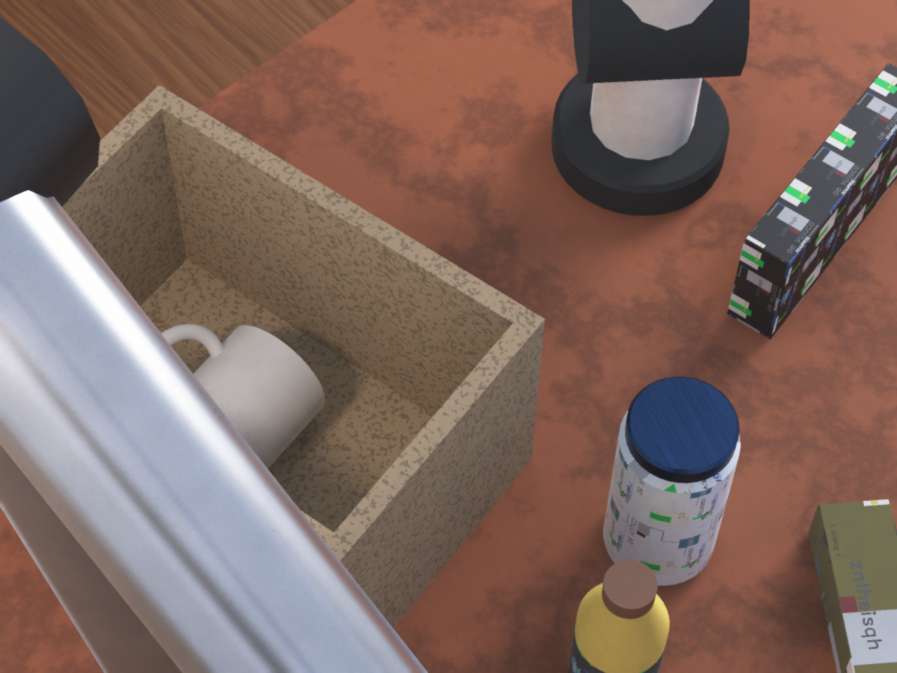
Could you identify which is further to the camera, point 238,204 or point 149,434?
point 238,204

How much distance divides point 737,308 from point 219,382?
36.6 centimetres

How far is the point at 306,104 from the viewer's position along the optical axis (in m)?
1.51

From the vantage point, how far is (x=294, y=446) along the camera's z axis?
4.421ft

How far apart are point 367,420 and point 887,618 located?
36.2 centimetres

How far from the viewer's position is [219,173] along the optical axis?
1.30m

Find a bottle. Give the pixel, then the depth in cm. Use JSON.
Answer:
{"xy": [621, 624], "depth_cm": 113.3}

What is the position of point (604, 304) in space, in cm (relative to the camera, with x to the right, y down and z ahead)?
(10.9, -2.2, 141.5)

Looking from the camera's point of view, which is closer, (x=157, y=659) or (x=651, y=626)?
(x=157, y=659)

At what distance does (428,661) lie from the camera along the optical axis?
4.162 feet

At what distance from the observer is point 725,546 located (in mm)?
1314

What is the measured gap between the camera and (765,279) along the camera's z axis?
135.3 cm

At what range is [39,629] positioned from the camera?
1.28m

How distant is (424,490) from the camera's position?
1180 millimetres

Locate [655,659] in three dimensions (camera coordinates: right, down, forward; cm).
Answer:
(11.8, 18.5, 116.1)

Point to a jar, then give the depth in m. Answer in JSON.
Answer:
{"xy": [672, 477], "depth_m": 1.180}

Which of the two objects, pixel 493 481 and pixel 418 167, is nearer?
pixel 493 481

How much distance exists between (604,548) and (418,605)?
0.13m

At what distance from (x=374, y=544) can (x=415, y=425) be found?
213 mm
